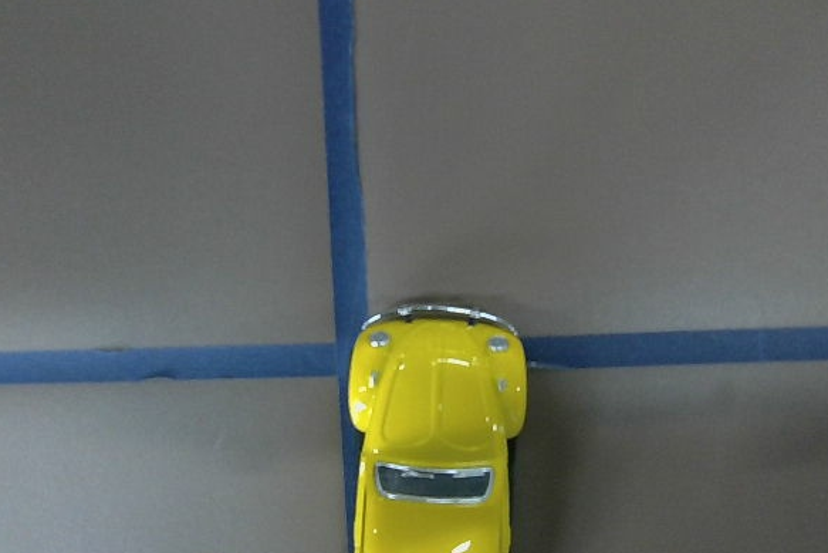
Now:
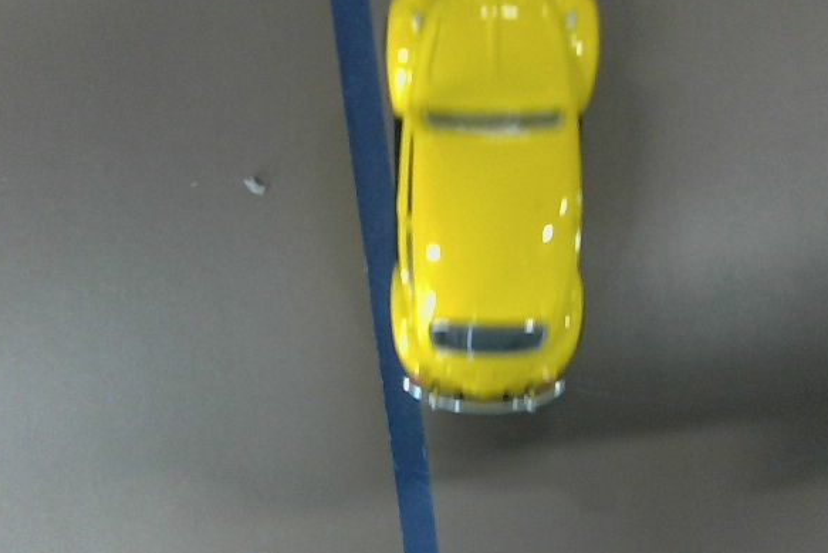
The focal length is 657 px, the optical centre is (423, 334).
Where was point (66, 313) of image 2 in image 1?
out of view
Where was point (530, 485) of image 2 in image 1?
out of view
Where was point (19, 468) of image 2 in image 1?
out of view
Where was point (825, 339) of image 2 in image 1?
out of view
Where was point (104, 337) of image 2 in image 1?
out of view
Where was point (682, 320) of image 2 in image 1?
out of view
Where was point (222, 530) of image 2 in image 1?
out of view
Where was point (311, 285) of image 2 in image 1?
out of view
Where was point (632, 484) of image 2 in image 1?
out of view
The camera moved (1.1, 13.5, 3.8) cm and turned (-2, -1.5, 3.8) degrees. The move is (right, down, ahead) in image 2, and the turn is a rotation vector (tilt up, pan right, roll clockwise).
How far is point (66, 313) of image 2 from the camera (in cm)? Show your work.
Match in image 1: out of view, so can't triangulate
Depth by eye ≈ 18.6 cm
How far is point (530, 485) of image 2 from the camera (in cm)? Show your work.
Match in image 1: out of view, so can't triangulate
Depth by eye ≈ 18.7 cm
